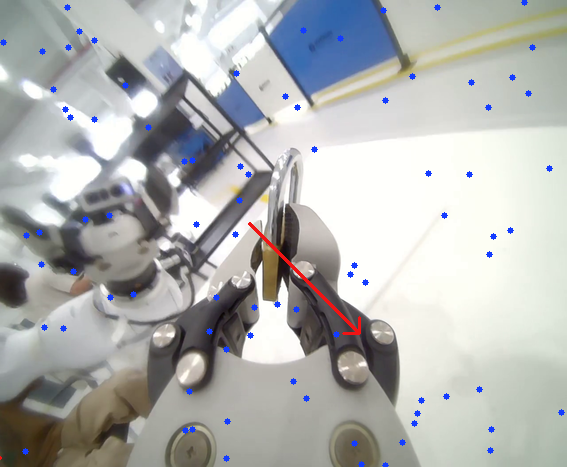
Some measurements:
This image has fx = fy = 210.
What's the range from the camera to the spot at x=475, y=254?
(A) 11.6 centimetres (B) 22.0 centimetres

B

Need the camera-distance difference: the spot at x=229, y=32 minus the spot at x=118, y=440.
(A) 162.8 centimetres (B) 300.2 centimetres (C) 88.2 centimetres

B

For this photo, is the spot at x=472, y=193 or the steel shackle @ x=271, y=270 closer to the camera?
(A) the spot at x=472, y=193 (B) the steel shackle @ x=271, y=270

B

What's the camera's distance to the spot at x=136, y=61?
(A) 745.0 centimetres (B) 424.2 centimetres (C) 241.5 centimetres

C

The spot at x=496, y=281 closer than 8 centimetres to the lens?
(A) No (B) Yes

A

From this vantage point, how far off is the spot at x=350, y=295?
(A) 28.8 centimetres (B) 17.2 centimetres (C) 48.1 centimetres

A

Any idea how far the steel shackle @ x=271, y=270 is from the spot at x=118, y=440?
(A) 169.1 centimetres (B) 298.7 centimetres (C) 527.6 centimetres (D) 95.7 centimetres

D

